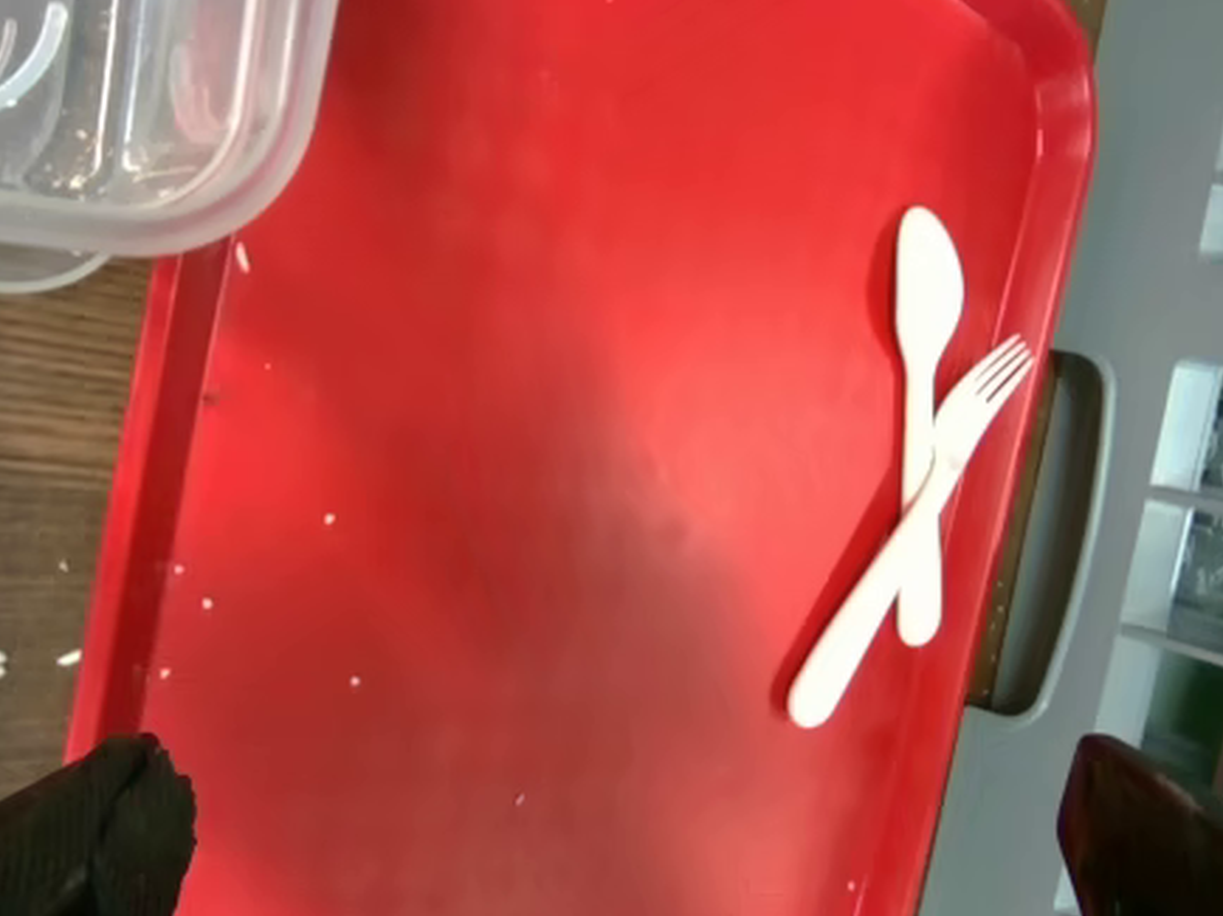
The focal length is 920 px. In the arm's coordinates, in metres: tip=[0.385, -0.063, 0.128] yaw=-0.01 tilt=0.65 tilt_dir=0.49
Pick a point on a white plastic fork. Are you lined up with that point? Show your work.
White plastic fork: pixel (993, 381)
Going straight down, the gripper lands at: (288, 521)
Gap right in the picture ~ 0.248 m
Gap up in the picture ~ 0.024 m
Picture right, in the arm's axes = (cos(yaw), sin(yaw)) = (cos(-0.01), sin(-0.01)) = (1.000, -0.010)
Picture up, in the arm's axes = (-sin(yaw), cos(yaw)) = (0.010, 1.000)
Move = gap right * picture right + gap up * picture up = 0.248 * (1.000, -0.010) + 0.024 * (0.010, 1.000) = (0.248, 0.022) m
Goal = tip + move = (0.385, -0.063) + (0.248, 0.022) = (0.633, -0.041) m
Length of the move = sqrt(0.248**2 + 0.022**2) = 0.249 m
Lined up (within 0.02 m)? 0.249 >= 0.02, so no
